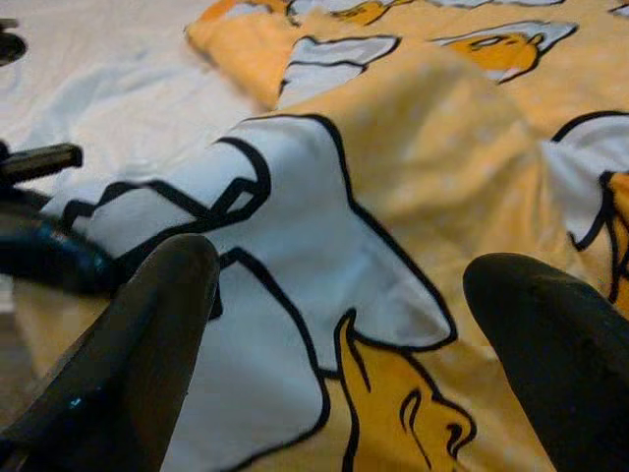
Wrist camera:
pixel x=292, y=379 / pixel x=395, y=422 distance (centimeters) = 6.9
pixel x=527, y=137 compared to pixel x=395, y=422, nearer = pixel x=395, y=422
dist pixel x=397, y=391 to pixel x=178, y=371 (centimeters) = 17.4
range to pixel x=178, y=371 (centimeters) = 7.5
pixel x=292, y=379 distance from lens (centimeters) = 18.8
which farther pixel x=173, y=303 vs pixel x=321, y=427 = pixel x=321, y=427
